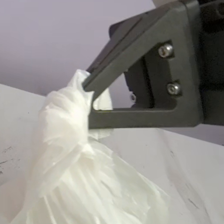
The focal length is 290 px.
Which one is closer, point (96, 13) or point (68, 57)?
point (96, 13)

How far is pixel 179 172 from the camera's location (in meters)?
0.55

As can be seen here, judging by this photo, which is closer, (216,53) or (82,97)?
(82,97)

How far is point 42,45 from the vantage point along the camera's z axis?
0.69 meters

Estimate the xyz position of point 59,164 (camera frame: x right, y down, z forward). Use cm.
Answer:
(-2.2, 2.1, 12.2)

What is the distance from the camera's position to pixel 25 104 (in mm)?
633

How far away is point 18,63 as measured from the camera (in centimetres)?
72.6

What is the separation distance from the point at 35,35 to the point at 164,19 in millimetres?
561

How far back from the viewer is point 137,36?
0.564 feet

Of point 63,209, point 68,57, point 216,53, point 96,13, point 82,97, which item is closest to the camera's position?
point 63,209

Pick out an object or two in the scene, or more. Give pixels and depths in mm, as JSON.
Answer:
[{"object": "knot", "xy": [65, 112], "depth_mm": 143}]

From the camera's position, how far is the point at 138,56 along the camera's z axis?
0.17 m

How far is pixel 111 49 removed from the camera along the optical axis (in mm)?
185

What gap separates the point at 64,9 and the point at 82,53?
96 millimetres

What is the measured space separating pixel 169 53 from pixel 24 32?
0.58 m

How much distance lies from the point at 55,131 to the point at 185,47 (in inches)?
3.48

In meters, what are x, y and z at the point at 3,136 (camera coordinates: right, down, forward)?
(-0.207, 0.041, 0.530)

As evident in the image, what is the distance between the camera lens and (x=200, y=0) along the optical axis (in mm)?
196
